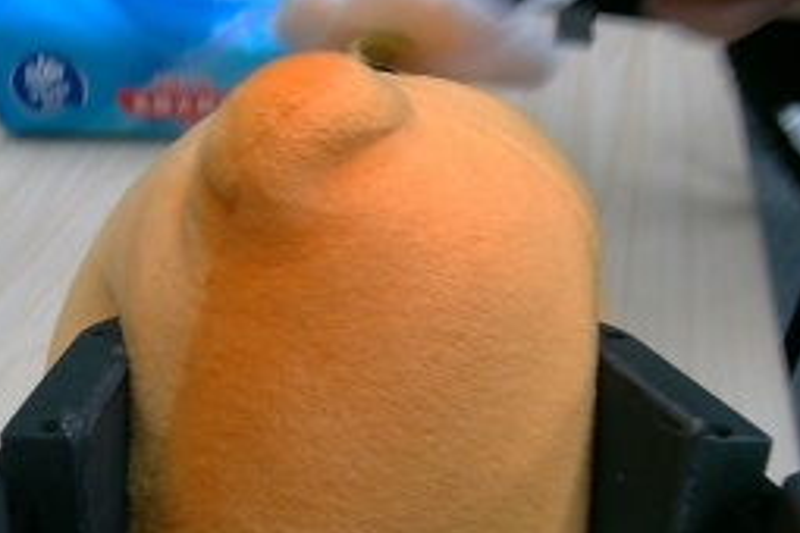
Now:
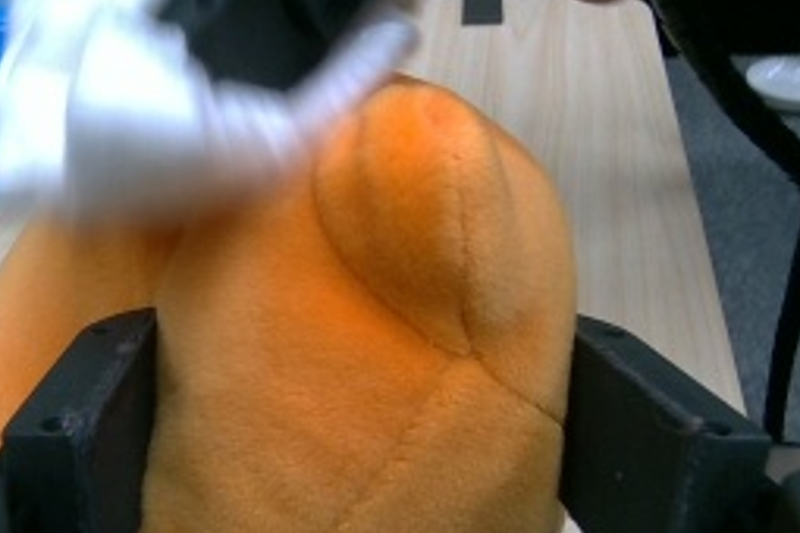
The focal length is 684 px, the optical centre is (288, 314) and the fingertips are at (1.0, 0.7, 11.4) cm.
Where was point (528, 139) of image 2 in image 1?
[609, 155]
